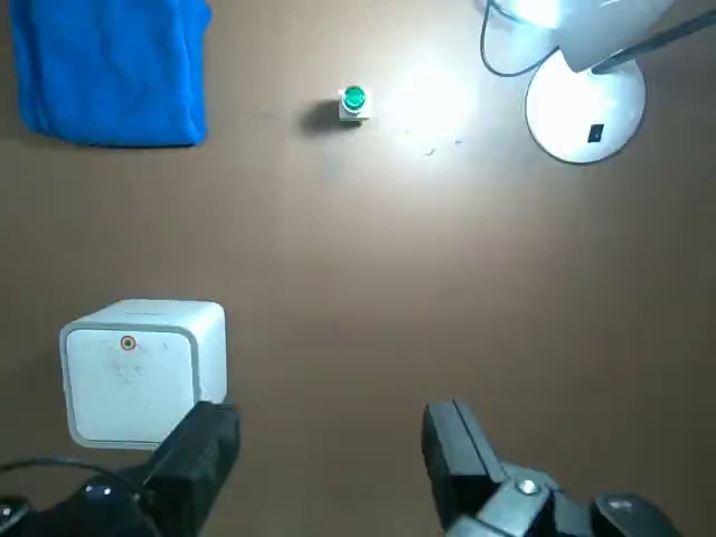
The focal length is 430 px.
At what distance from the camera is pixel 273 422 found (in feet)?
1.984

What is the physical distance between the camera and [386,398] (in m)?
0.598

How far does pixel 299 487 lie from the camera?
62.6 centimetres

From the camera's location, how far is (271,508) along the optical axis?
2.078 ft

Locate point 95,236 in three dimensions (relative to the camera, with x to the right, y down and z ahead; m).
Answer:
(-0.340, -0.047, 0.549)

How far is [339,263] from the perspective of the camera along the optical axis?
55.8 cm

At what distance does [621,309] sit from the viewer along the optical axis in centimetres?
57.3

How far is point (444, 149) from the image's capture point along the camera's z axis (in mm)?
530

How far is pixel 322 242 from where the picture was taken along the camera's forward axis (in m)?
0.553

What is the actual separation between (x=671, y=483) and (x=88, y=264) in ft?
2.853

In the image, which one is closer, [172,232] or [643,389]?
[172,232]

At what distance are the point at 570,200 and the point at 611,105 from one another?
0.117m

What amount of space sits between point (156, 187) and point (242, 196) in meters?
0.108

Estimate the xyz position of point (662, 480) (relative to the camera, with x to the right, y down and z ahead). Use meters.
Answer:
(0.439, 0.302, 0.625)

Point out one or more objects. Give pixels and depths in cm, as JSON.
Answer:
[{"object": "button", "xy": [355, 101], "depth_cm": 44.3}, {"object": "switch", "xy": [595, 132], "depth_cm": 51.4}]

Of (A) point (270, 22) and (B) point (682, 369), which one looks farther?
(B) point (682, 369)

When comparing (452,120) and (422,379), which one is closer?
(452,120)

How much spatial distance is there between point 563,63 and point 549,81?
0.023 m
